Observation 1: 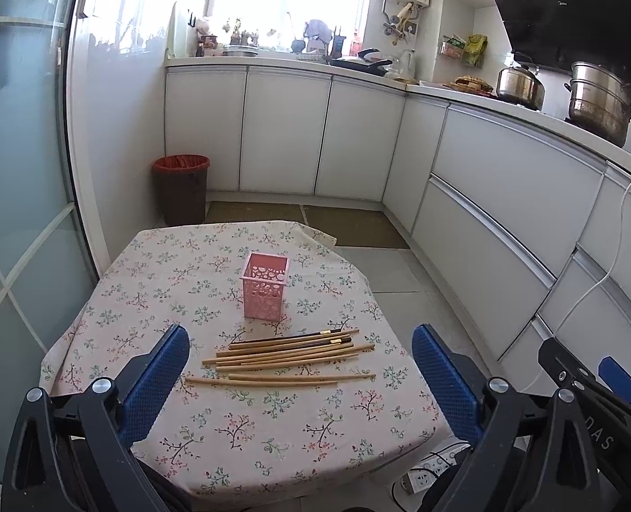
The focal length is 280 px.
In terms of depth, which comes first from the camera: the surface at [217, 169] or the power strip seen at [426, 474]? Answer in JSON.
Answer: {"value": "power strip seen at [426, 474]"}
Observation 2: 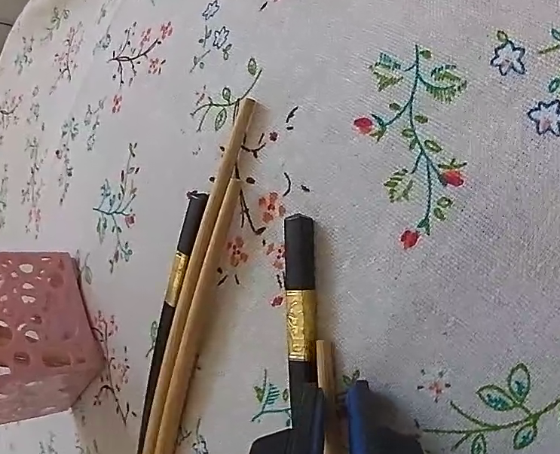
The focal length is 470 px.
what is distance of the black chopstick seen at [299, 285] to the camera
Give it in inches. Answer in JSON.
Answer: {"value_in": 5.1}
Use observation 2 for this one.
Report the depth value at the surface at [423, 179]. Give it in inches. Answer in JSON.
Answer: {"value_in": 4.4}
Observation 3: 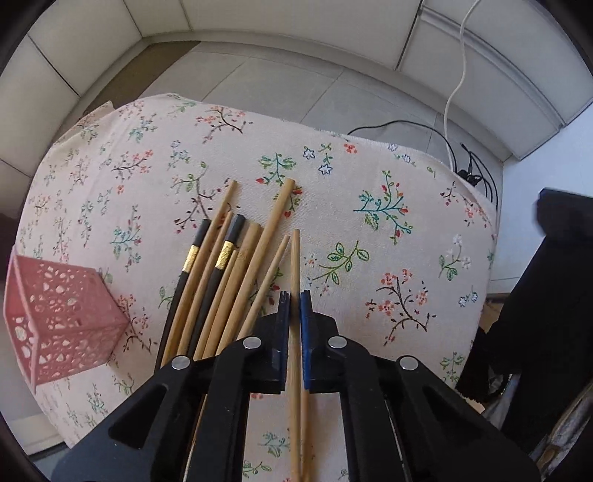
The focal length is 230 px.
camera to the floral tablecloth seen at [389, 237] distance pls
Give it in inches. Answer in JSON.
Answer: {"value_in": 6.5}
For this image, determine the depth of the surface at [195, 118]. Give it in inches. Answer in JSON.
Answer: {"value_in": 7.4}
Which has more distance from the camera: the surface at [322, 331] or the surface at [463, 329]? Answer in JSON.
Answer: {"value": "surface at [463, 329]"}
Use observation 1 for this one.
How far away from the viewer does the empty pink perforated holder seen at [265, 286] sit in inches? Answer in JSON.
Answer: {"value_in": 18.1}
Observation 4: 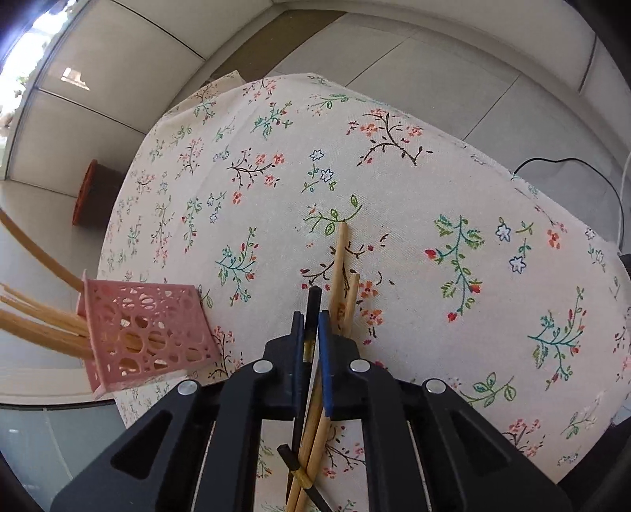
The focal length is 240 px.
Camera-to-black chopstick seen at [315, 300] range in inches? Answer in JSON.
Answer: {"value_in": 5.1}
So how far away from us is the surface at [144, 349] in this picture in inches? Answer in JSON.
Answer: {"value_in": 4.8}
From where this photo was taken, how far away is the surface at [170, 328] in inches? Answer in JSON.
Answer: {"value_in": 5.9}
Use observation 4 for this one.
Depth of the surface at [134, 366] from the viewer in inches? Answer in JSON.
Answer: {"value_in": 4.3}
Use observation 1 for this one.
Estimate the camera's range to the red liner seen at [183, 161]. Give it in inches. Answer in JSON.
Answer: {"value_in": 46.9}
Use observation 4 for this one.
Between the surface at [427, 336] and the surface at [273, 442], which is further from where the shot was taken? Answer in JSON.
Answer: {"value": "surface at [273, 442]"}
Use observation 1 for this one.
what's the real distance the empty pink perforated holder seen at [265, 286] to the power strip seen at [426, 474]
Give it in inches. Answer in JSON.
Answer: {"value_in": 22.9}
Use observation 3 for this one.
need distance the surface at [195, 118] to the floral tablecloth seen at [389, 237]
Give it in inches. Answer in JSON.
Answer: {"value_in": 8.3}
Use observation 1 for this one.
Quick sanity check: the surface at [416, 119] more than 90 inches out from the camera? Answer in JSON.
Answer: {"value": false}
